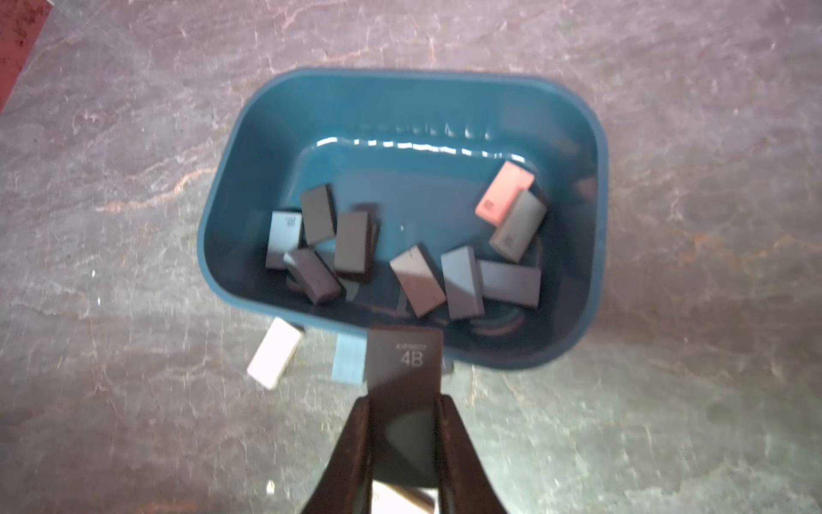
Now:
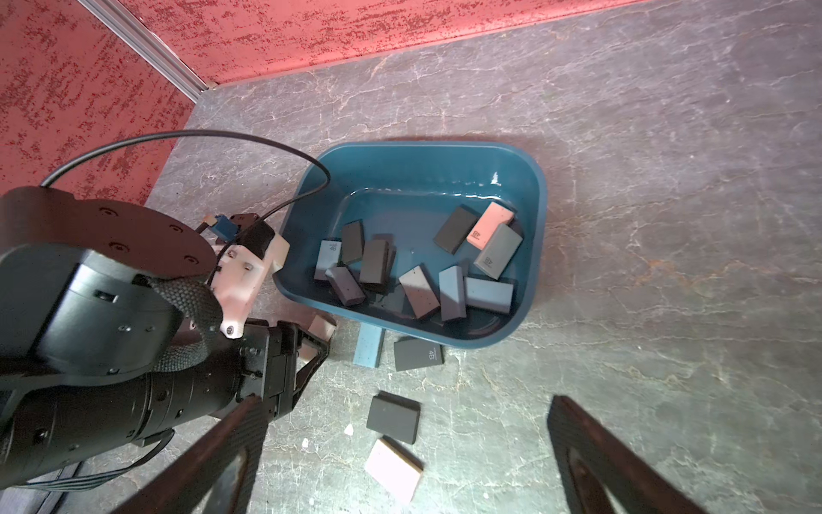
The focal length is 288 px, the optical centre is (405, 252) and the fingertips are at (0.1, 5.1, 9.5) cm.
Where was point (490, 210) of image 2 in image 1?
[504, 172]
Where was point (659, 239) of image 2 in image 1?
[703, 210]
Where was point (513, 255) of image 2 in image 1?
[538, 232]
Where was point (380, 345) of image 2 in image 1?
[368, 353]
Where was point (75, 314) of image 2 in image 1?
out of view
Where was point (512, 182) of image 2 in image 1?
[535, 135]
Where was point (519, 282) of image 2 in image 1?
[548, 266]
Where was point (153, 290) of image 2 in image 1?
out of view
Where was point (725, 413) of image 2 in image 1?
[780, 410]
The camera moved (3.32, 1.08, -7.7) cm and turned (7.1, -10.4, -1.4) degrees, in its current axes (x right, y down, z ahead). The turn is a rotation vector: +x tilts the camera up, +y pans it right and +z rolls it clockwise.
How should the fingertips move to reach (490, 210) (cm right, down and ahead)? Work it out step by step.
In image 1: (504, 172)
Lens distortion: small
Corrected for the turn = (504, 172) rotated by (-7.1, 10.4, 1.4) degrees = (565, 208)
Parallax in x = 565 − 490 = 75 px
Pixels from centre = 565 − 405 = 160 px
Depth = (focal length × move right − pixels from centre × move ahead) ÷ parallax = (288 × 3.32 − 160 × (-7.7)) ÷ 75 = (956.16 − (-1232)) ÷ 75 = 2188.16 ÷ 75 = 29.2 cm
Right of the camera ≈ 8.6 cm
Down from the camera ≈ -4.0 cm
From the fingertips = (right, down, depth) − fingertips = (8.6, -4.0, 29.2) − (0.1, 5.1, 9.5) = (8.5, -9.1, 19.7) cm
Between the fingers? no
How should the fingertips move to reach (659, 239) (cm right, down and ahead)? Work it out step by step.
In image 1: (703, 210)
Lens distortion: small
Corrected for the turn = (703, 210) rotated by (-7.1, 10.4, 1.4) degrees = (834, 250)
Parallax in x = 834 − 659 = 175 px
Pixels from centre = 834 − 405 = 429 px
Depth = (focal length × move right − pixels from centre × move ahead) ÷ parallax = (288 × 3.32 − 429 × (-7.7)) ÷ 175 = (956.16 − (-3303.3)) ÷ 175 = 4259.46 ÷ 175 = 24.3 cm
Right of the camera = (x − centre x) × depth ÷ focal length = (659 − 405) × 24.3 ÷ 288 = 21.4 cm
Down from the camera = (y − centre y) × depth ÷ focal length = (239 − 252) × 24.3 ÷ 288 = -1.1 cm
From the fingertips = (right, down, depth) − fingertips = (21.4, -1.1, 24.3) − (0.1, 5.1, 9.5) = (21.3, -6.2, 14.8) cm
Between the fingers? no
